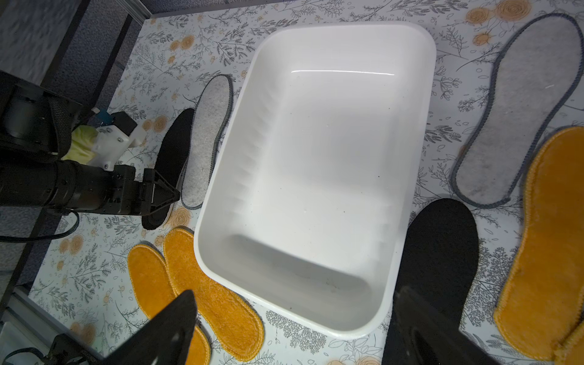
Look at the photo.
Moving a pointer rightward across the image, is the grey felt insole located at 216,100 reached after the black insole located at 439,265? no
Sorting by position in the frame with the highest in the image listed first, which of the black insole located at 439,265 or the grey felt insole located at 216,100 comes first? the grey felt insole
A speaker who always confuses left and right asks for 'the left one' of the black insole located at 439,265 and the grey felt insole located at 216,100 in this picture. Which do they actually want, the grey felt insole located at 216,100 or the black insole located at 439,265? the black insole
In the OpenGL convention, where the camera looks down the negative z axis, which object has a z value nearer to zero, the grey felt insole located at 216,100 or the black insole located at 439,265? the black insole
